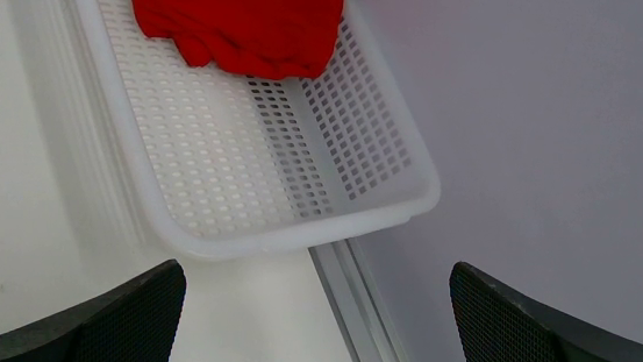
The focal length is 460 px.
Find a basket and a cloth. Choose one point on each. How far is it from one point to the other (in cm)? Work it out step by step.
Basket: pixel (247, 165), depth ≈ 42.4 cm
Cloth: pixel (255, 6), depth ≈ 44.1 cm
Difference across the image ≈ 15.8 cm
Depth difference = 44.1 - 42.4 = 1.7 cm
Straight-line distance = sqrt(difference across the image^2 + depth difference^2) = sqrt(15.8^2 + 1.7^2) = 15.9 cm
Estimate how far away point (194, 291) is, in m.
0.353
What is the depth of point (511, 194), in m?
0.369
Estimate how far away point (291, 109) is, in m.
0.485
